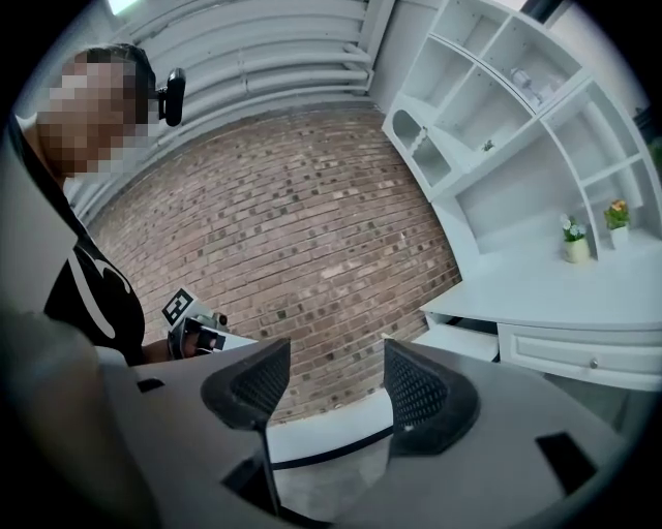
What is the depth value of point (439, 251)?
90.5 cm.
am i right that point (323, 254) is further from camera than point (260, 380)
Yes.
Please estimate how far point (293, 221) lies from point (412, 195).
80.0 cm.
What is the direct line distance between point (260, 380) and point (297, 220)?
82.6 cm.
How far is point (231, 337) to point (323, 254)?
65.7 cm.
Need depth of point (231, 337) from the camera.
16.9 cm.
